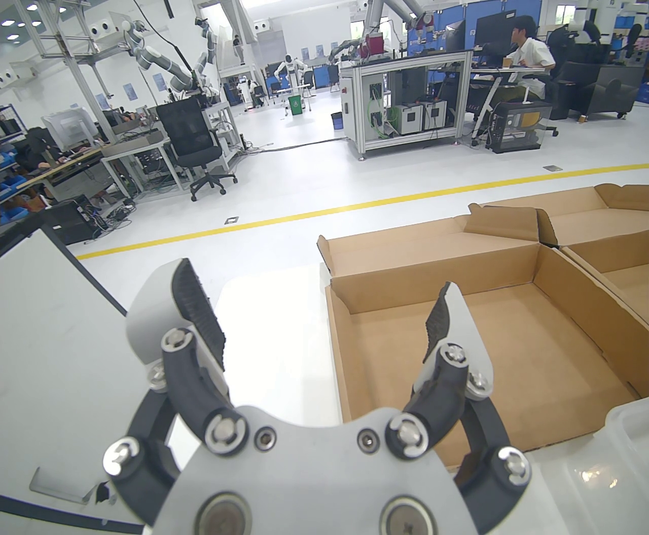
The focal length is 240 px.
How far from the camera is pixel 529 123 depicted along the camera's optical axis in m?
2.354

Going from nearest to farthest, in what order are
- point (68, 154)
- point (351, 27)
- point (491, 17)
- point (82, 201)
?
point (491, 17)
point (82, 201)
point (68, 154)
point (351, 27)

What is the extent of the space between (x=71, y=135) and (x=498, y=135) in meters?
5.093

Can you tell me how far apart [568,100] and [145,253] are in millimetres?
5304

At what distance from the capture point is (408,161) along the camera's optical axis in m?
2.613

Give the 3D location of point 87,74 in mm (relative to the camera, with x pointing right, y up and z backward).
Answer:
(-3574, 3084, -3381)

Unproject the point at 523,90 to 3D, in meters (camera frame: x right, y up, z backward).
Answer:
(2.185, 1.901, -2.337)

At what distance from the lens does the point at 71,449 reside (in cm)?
33.1

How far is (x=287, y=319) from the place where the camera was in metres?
0.396

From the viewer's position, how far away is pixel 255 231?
2.048 meters

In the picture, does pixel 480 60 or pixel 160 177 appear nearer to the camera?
pixel 480 60

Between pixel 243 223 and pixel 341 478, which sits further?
pixel 243 223

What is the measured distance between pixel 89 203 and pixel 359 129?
10.645 feet

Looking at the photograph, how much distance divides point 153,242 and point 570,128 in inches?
192.62

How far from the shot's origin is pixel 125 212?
9.747 feet

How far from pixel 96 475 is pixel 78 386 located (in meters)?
0.147

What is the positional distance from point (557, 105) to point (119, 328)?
4.826 metres

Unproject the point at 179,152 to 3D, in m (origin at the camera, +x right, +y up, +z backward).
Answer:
(-1.583, 1.376, -2.731)

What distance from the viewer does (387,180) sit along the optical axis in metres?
2.360

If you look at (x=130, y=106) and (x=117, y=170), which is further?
(x=130, y=106)

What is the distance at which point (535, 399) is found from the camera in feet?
0.790

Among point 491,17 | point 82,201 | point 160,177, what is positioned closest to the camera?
point 491,17

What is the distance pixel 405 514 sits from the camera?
4.7cm
